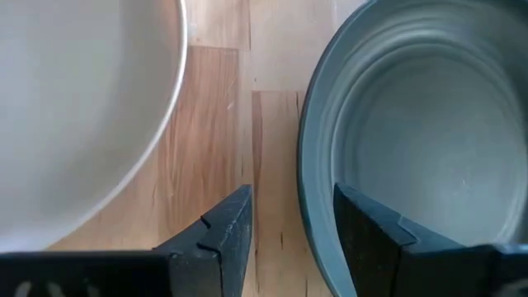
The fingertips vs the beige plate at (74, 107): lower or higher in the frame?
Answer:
Lower
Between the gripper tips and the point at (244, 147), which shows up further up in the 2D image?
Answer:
The point at (244, 147)
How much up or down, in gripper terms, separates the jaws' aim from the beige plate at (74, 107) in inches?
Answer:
1.3 inches up
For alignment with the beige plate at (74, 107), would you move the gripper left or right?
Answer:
Left
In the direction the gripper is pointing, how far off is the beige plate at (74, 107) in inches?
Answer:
0.8 inches
